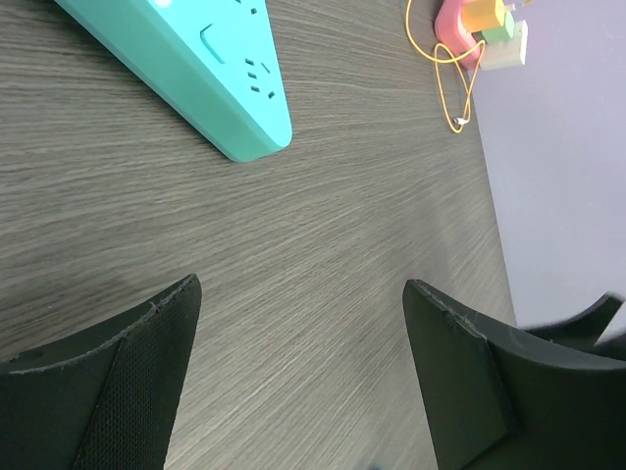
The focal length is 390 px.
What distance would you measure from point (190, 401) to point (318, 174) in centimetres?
16.2

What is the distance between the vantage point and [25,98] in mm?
137

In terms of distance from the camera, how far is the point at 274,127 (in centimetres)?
18.9

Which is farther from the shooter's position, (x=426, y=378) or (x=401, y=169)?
(x=401, y=169)

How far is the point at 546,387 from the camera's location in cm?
6.3

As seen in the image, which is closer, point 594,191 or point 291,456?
point 291,456

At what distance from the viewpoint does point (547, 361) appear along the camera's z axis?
6.8 cm

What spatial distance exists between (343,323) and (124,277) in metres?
0.157

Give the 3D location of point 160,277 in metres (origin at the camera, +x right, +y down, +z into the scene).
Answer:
(-0.067, 0.019, 0.169)

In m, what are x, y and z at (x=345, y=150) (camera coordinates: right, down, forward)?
(0.025, -0.065, 0.299)

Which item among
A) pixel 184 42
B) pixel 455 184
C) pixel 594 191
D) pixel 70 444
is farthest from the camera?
pixel 594 191

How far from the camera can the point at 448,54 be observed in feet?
1.747

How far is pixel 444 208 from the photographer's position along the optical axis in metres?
0.453

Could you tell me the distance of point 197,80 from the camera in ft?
0.515

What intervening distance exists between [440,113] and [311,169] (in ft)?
0.957

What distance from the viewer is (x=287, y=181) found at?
24.2 cm

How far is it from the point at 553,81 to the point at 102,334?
713 mm

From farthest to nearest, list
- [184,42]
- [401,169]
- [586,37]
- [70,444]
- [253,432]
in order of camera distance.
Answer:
[586,37] > [401,169] > [253,432] > [184,42] > [70,444]

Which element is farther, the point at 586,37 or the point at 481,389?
the point at 586,37

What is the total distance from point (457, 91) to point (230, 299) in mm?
497

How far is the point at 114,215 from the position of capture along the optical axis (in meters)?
0.156

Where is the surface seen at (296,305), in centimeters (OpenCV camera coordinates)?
(-1.0, 4.3, 23.4)

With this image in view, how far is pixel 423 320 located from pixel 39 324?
13.1cm
